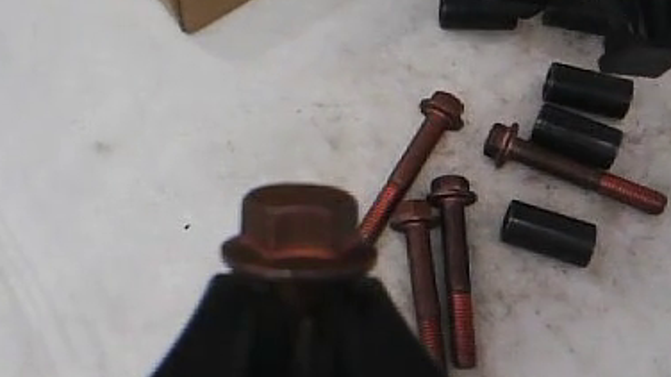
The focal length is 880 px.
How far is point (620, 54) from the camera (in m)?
0.277
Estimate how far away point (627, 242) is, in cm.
35.8
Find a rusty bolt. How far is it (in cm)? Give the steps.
Pixel: (452, 193)
Edges: (452, 175), (452, 361)
Size in pixels = 361 - 175 = 186 px
Actual size ≈ 7.2 cm
Depth = focal length × actual size / size in pixels = 880 × 7.2 / 186 = 34.1 cm
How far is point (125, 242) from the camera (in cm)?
36.4
